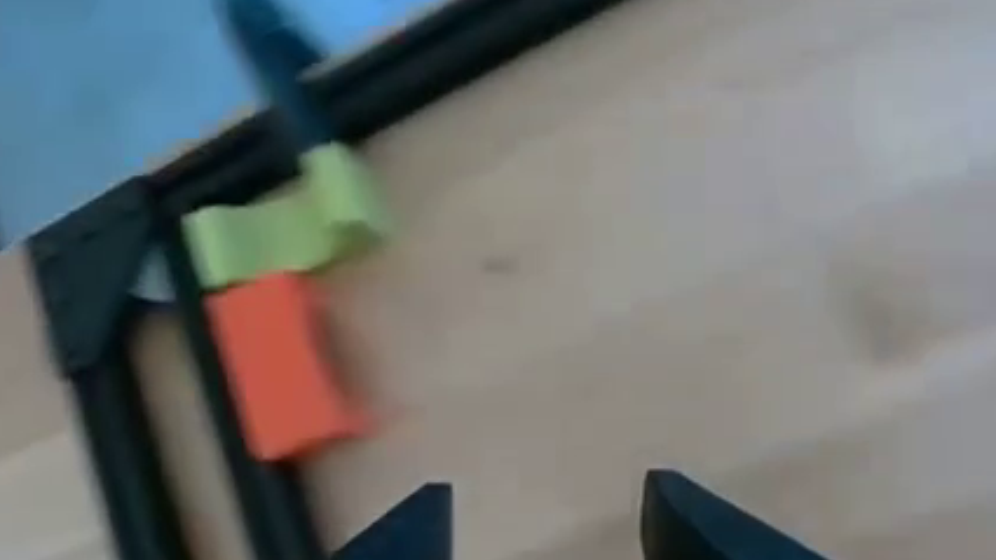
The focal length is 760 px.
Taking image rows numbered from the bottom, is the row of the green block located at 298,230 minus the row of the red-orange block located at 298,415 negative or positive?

Positive

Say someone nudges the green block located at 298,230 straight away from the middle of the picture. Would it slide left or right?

Left

